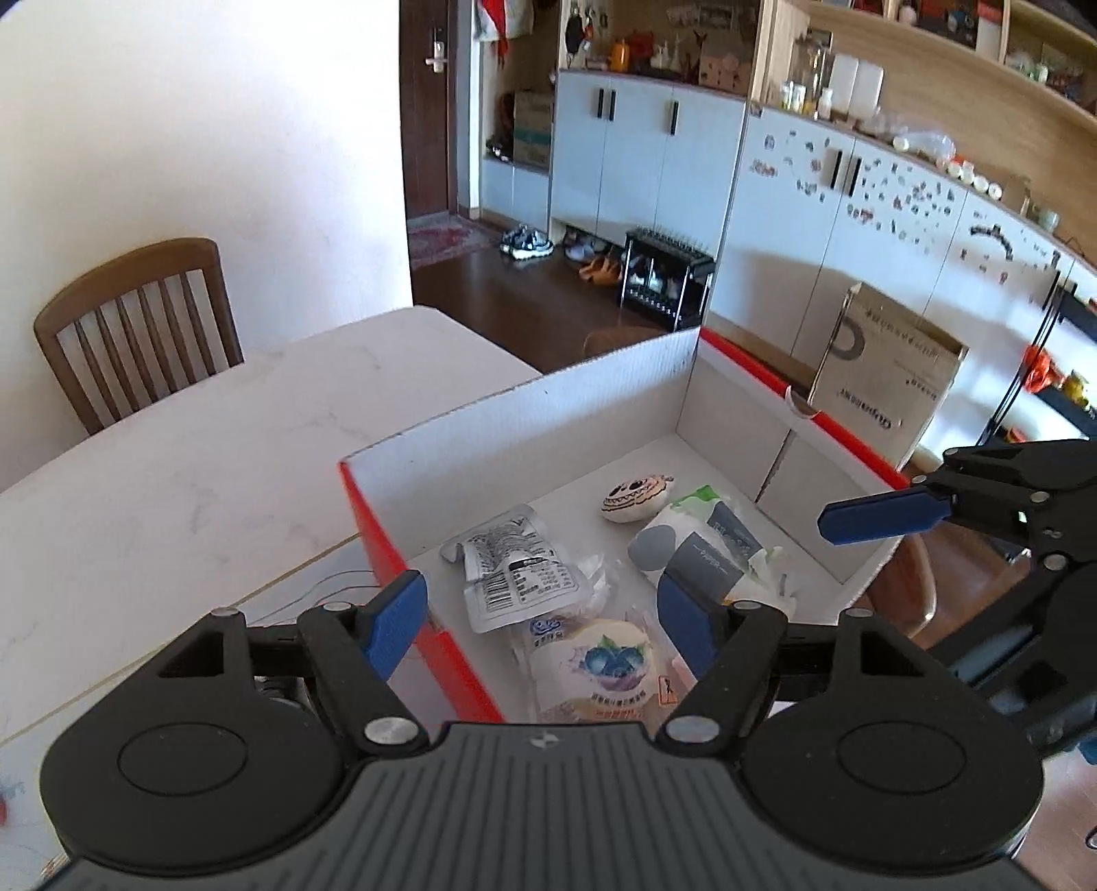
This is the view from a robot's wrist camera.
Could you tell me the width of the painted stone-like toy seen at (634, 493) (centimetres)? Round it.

3

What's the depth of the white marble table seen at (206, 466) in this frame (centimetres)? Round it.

39

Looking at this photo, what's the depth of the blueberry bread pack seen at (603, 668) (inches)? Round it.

10

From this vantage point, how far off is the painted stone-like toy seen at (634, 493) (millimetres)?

343

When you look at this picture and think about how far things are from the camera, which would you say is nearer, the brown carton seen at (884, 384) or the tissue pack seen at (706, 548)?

tissue pack

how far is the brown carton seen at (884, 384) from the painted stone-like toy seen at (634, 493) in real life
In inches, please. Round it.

59

